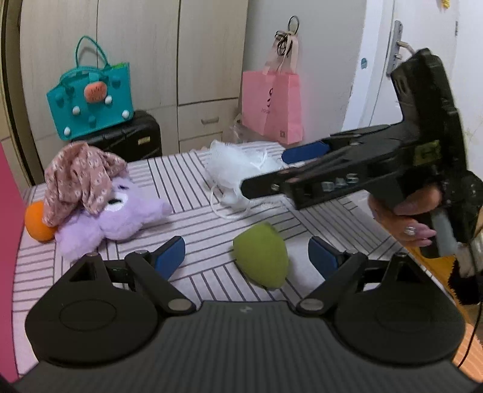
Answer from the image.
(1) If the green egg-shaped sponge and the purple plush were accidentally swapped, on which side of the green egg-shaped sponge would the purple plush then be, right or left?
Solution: right
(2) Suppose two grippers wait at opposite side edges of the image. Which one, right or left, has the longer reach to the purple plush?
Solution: right
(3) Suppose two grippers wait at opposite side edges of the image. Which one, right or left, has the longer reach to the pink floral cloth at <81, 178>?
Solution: right
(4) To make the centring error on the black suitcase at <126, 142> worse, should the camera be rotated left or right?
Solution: right
